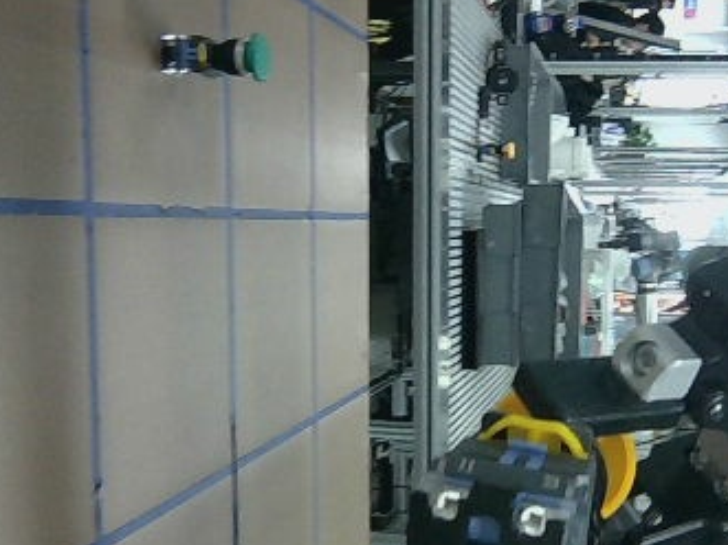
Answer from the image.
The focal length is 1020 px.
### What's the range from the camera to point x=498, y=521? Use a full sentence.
The distance between the lens and point x=498, y=521 is 28.7 cm.

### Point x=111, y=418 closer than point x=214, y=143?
Yes.

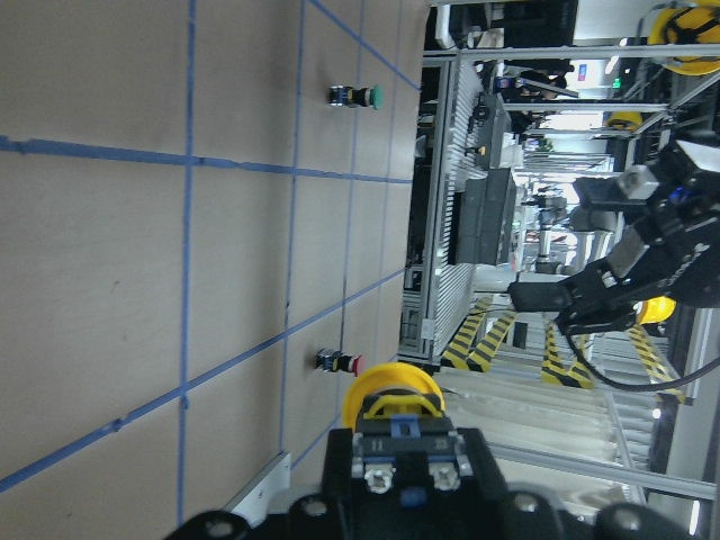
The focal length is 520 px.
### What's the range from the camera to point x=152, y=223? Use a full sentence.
The distance between the lens and point x=152, y=223 is 56.2 cm.

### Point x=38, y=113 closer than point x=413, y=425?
No.

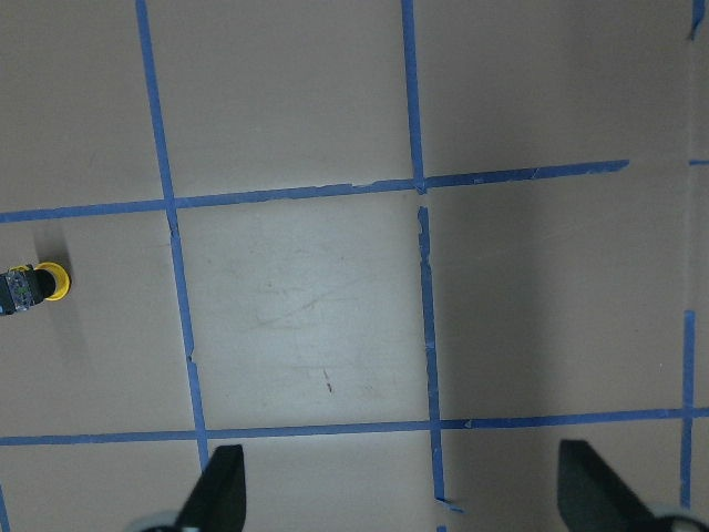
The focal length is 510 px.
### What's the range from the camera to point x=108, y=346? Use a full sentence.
The distance between the lens and point x=108, y=346 is 52.4 cm.

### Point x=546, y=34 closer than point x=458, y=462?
Yes.

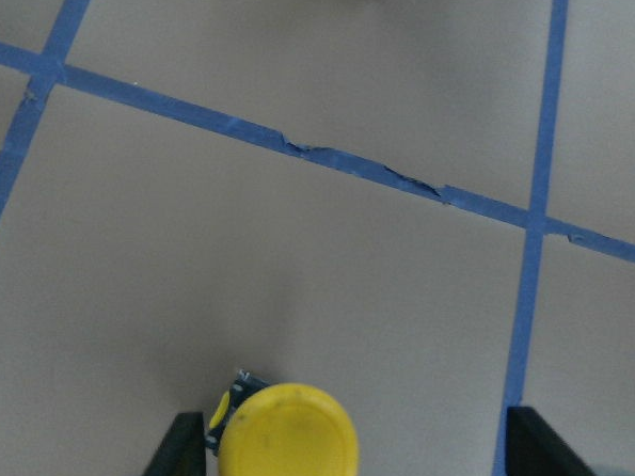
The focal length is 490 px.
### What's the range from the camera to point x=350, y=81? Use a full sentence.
The distance between the lens and point x=350, y=81 is 24.1 cm.

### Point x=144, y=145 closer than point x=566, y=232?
Yes.

